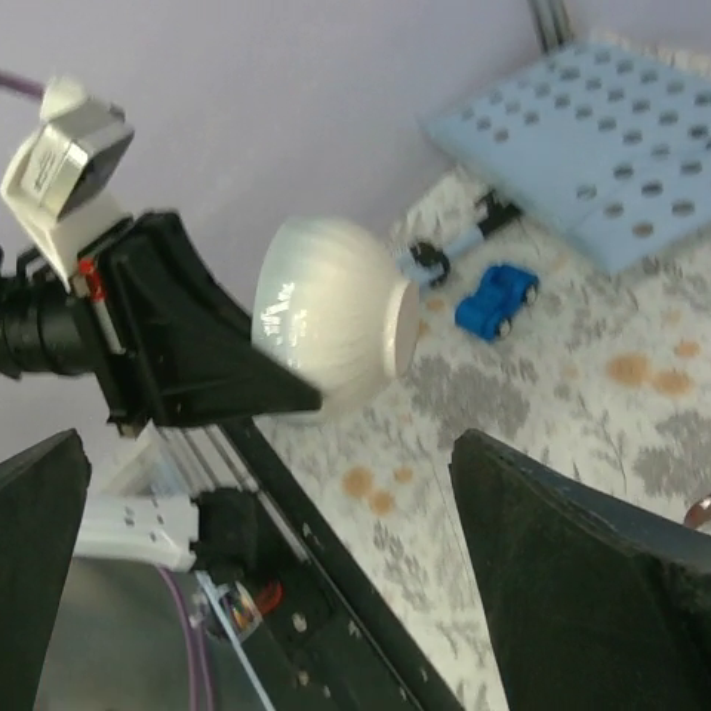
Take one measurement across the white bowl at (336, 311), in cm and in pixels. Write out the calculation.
Real size ≈ 10.4 cm
Edge pixels: (328, 420), (344, 220)
Apparent size = √((344 - 328)² + (420 - 220)²) = 201 px
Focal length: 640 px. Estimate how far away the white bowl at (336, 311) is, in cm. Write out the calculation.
Distance = focal length · real size / apparent size = 640 · 10.4 / 201 = 33.1 cm
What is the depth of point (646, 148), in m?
0.682
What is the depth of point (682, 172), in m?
0.640
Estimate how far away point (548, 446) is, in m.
0.639
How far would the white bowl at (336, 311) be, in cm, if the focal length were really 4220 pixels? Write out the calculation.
Distance = focal length · real size / apparent size = 4220 · 10.4 / 201 = 218.3 cm
